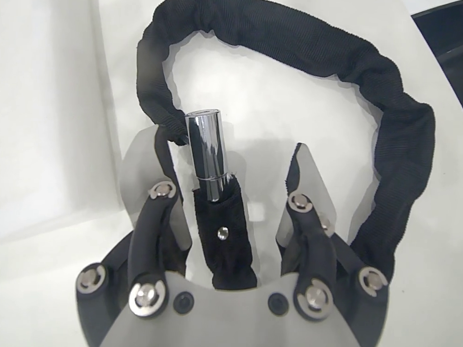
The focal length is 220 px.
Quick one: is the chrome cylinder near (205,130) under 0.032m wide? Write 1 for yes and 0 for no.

1

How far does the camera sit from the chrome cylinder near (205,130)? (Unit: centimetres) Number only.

11.6

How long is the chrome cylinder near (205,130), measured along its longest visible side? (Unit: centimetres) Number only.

5.0

